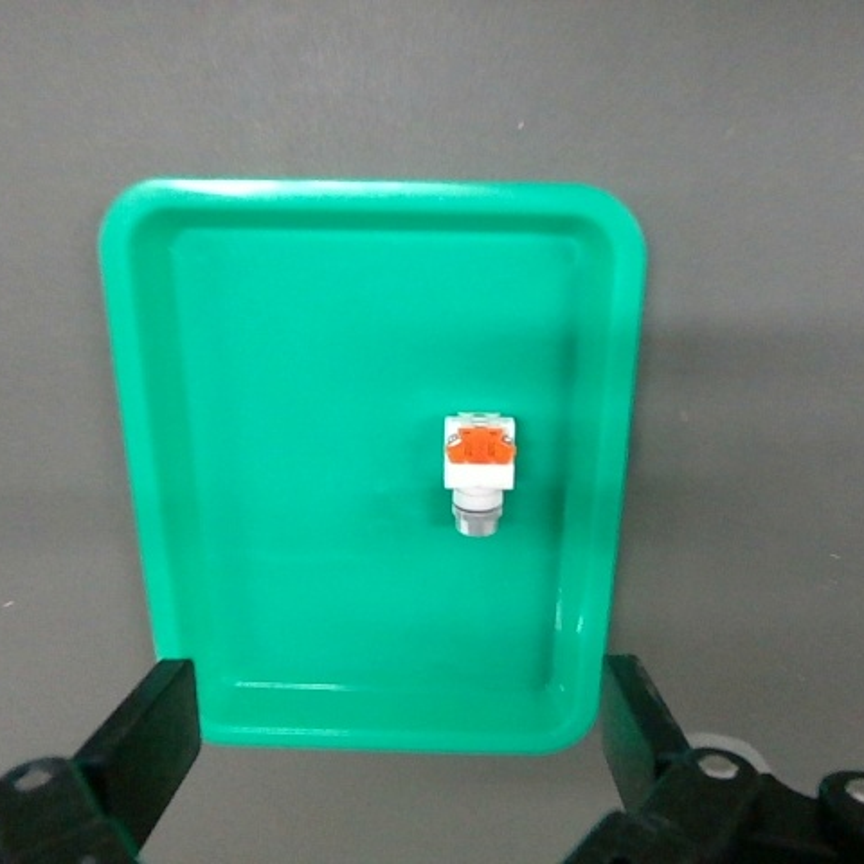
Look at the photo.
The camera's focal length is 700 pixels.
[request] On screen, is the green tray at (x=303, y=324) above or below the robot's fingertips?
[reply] Above.
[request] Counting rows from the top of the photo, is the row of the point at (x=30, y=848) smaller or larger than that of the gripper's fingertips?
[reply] Larger.
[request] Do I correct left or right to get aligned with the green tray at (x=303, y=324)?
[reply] Left.
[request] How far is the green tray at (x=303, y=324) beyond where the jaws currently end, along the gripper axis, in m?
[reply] 0.219 metres.
